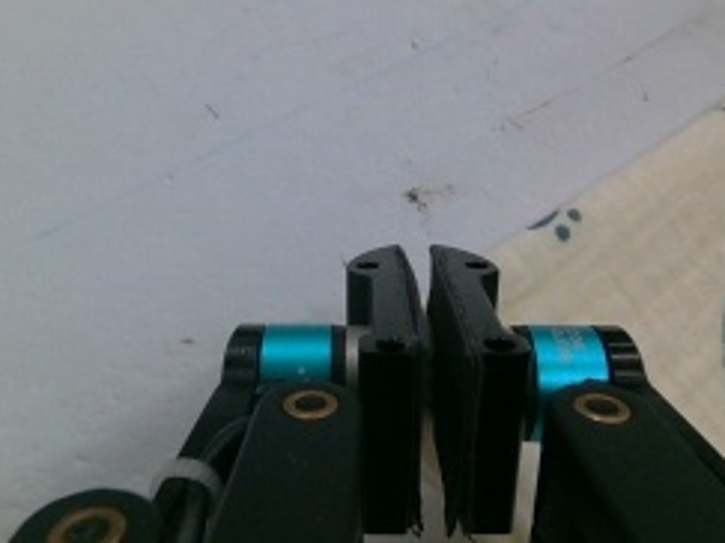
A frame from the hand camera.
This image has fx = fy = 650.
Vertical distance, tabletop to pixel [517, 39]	0.0 inches
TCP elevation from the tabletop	1.1 inches
